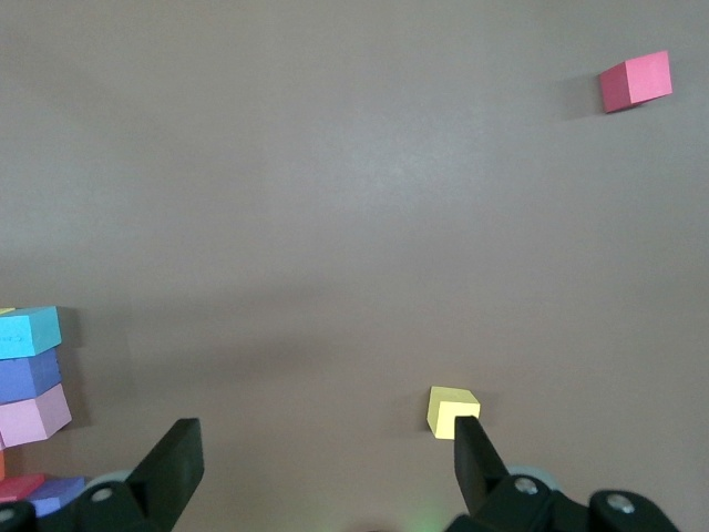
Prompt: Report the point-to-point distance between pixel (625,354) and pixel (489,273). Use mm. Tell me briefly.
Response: About 272 millimeters.

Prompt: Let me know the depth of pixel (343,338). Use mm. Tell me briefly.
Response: Approximately 675 millimeters.

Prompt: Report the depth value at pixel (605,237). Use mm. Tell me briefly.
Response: 675 millimeters from the camera.

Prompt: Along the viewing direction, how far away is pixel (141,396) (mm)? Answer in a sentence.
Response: The depth is 671 millimeters.

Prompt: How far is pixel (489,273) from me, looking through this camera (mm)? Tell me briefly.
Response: Maybe 673 millimeters.

